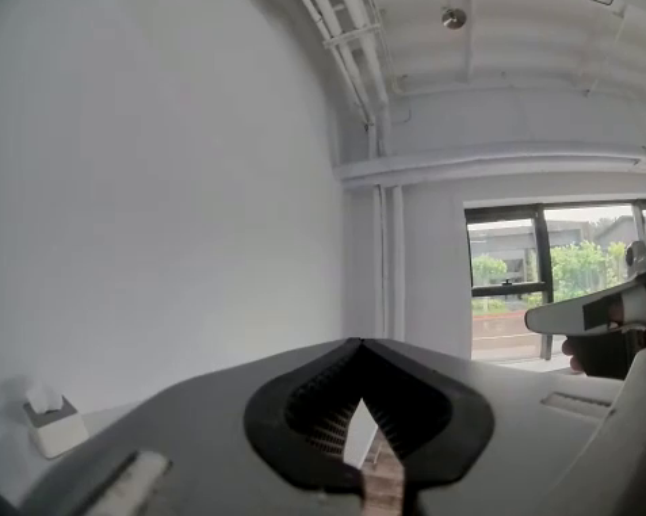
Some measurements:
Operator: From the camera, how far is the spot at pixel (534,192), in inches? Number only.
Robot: 50.7
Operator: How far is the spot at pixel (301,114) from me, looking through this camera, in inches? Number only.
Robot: 48.3
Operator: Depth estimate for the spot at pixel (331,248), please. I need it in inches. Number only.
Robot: 62.9
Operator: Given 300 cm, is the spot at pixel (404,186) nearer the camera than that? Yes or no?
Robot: Yes.
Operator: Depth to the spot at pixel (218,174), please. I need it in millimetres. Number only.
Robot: 727
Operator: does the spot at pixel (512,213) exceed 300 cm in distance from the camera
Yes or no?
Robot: No.
